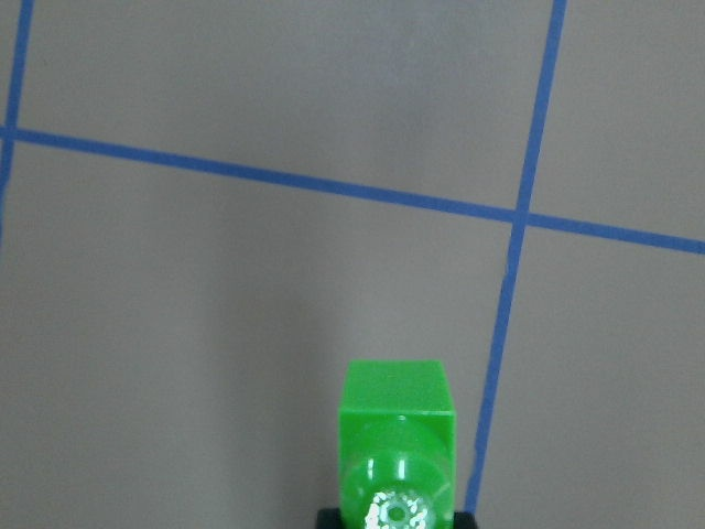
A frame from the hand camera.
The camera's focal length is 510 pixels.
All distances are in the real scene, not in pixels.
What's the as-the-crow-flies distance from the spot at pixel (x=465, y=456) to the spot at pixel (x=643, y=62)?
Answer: approx. 13.1 inches
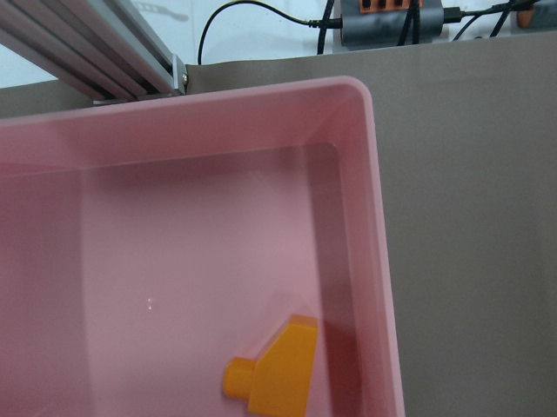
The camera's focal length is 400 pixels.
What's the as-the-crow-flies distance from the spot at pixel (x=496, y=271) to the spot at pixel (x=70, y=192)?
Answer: approx. 12.9 inches
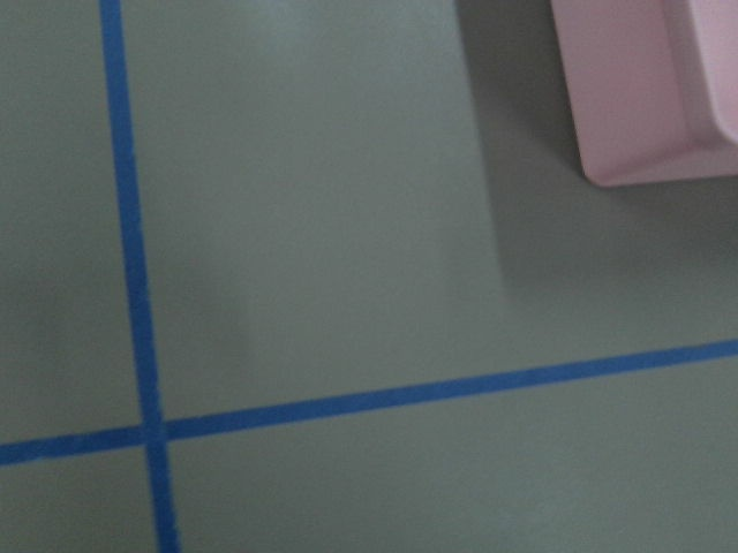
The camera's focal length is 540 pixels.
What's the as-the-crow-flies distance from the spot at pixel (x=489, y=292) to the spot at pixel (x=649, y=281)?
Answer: approx. 3.9 inches
